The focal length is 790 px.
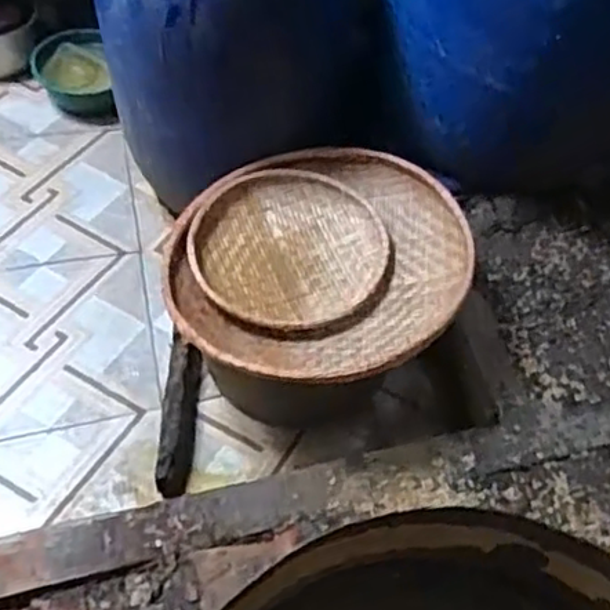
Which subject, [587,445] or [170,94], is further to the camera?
[170,94]

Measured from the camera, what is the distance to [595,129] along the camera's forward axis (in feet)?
5.700

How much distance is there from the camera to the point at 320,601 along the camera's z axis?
919mm

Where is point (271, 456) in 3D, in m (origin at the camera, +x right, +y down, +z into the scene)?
(-0.059, 0.287, 1.589)

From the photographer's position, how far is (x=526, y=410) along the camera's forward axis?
58.83 inches

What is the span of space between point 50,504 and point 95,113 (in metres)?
1.005

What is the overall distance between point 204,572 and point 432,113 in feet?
3.093

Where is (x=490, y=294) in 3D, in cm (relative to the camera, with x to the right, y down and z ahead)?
(38.7, -2.2, 161.9)

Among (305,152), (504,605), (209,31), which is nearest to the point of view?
(504,605)

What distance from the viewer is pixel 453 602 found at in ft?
2.928

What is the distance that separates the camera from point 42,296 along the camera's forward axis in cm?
178.7

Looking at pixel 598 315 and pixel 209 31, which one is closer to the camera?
pixel 209 31

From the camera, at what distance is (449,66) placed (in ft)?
4.801

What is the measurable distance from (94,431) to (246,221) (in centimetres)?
49.2

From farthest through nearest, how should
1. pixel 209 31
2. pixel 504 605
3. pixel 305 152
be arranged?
1. pixel 305 152
2. pixel 209 31
3. pixel 504 605

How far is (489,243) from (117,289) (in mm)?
816

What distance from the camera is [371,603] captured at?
2.978 feet

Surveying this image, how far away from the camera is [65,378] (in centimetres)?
167.7

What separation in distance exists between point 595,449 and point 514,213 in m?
0.560

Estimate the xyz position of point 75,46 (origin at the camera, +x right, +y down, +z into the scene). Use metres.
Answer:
(-0.588, -0.672, 2.081)

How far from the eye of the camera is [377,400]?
1.613m

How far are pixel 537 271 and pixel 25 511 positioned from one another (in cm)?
109.0
